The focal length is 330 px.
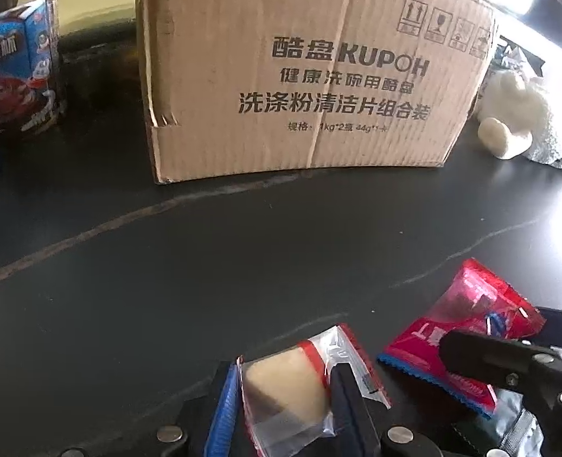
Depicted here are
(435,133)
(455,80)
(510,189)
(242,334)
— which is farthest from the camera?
(510,189)

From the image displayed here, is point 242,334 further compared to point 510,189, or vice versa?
point 510,189

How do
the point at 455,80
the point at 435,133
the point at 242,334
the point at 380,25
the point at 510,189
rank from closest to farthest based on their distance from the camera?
the point at 242,334, the point at 380,25, the point at 455,80, the point at 435,133, the point at 510,189

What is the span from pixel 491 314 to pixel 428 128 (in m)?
0.158

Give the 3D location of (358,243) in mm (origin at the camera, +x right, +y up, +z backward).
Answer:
(44, -8, -186)

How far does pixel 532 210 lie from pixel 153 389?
0.338 m

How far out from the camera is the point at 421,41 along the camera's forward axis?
172 mm

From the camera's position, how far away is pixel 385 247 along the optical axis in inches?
7.37

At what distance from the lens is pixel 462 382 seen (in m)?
0.111

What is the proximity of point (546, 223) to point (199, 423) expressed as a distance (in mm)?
332

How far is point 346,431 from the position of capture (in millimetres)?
79

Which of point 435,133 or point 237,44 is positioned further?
point 435,133

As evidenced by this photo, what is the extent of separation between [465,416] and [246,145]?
189 millimetres

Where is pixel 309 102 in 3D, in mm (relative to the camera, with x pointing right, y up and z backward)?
(17, 76, -191)

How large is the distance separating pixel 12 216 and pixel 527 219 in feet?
1.349

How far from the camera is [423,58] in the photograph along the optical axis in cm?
18.2

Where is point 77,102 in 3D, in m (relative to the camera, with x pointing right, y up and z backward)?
(-0.203, 0.138, -0.279)

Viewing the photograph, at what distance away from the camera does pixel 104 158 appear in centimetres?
22.9

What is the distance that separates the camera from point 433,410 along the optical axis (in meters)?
0.117

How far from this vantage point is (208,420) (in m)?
0.077

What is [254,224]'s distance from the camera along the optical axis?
0.616 feet

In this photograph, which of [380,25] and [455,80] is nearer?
[380,25]

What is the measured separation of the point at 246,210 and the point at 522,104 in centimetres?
38.3
